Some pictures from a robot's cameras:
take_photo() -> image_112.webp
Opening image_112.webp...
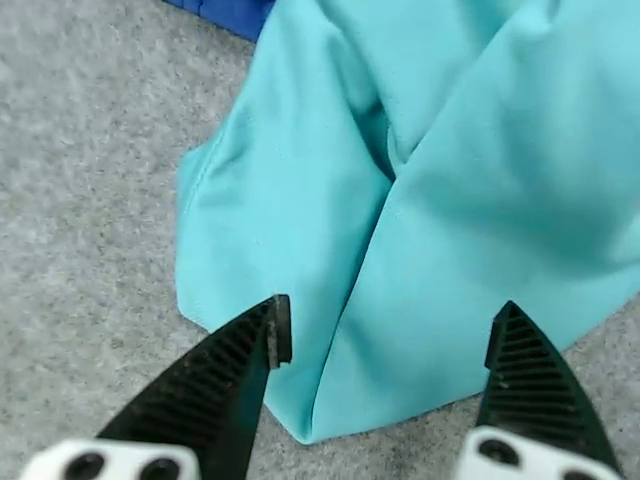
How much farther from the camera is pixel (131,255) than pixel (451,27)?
3.6 cm
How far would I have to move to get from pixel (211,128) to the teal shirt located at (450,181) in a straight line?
8.6 cm
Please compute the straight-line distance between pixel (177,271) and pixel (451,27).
11.0 cm
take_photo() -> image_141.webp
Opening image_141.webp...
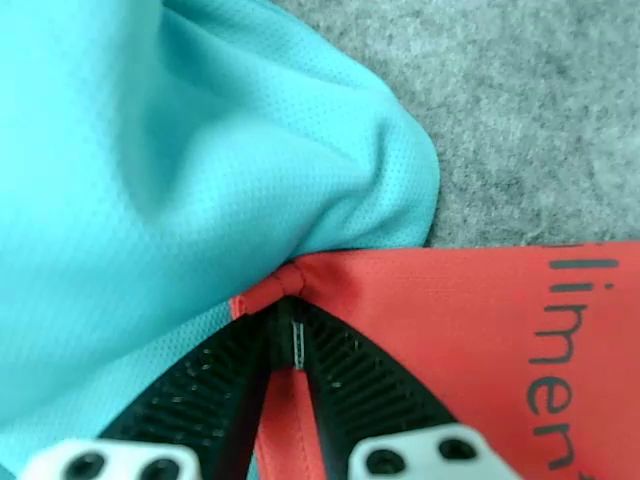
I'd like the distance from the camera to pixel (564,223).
13.6 cm
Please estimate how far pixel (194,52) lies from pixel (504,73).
8.8 cm
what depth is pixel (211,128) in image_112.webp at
16.3 cm
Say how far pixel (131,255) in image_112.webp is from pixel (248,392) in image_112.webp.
8.4 cm
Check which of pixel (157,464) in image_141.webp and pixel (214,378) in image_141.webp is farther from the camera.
pixel (214,378) in image_141.webp
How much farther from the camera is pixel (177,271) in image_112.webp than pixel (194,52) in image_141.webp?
2.9 cm
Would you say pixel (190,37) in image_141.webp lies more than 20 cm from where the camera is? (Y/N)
N
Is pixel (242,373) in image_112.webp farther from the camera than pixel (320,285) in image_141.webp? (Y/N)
N
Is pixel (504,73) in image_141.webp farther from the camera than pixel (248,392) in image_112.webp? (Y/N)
Y
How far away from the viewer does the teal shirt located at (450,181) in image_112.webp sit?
13.0 cm
